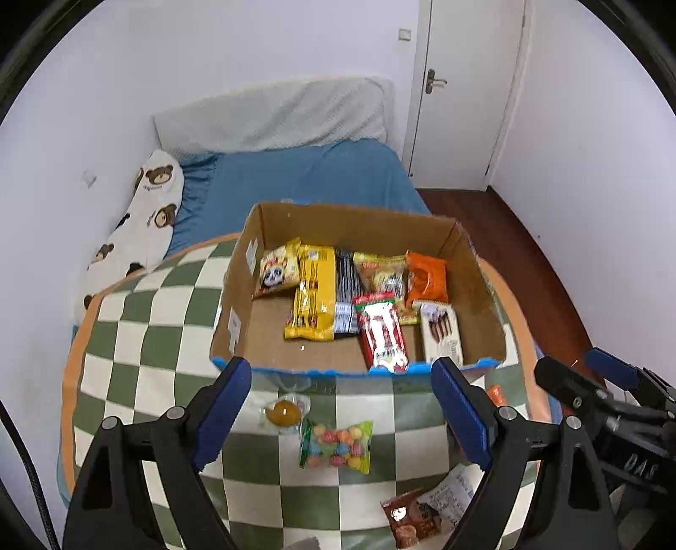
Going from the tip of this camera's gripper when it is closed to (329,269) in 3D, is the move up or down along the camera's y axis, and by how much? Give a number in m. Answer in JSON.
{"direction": "up", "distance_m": 0.061}

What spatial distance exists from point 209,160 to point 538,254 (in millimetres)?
2562

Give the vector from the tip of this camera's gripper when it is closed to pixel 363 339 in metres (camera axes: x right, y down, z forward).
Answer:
(0.032, 0.030, 0.192)

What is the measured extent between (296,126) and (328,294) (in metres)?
1.345

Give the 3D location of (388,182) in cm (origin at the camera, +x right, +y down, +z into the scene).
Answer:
(24.2, -51.5, 119.1)

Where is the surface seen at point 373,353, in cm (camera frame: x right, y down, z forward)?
(4.2, 7.9, 30.4)

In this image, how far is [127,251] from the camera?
2.479 feet

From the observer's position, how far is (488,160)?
181.4 cm

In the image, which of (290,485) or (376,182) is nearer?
(290,485)

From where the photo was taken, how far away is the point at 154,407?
255mm

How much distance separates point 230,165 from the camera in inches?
49.36

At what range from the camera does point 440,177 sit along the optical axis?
6.324ft

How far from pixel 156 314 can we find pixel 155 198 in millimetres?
951

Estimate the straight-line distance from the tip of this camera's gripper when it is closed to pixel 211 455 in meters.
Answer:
0.079

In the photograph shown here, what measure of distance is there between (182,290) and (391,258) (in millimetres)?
337

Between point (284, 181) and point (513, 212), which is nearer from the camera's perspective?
point (284, 181)

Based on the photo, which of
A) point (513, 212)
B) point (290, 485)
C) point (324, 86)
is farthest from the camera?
point (513, 212)

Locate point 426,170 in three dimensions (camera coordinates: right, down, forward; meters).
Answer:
(0.697, -0.932, 1.851)

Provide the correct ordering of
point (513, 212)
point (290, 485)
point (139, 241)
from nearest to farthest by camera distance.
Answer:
point (290, 485) → point (139, 241) → point (513, 212)

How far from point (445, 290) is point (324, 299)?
18.1 cm

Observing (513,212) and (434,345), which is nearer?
(434,345)

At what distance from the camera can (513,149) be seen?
166.2 cm

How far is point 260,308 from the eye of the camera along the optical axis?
0.360 m

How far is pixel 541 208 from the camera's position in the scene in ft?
5.032

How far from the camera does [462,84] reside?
1.246 meters

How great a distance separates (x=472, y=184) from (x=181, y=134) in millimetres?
2356

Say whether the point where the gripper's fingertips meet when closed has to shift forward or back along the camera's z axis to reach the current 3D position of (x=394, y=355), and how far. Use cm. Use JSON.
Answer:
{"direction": "forward", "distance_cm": 17.2}
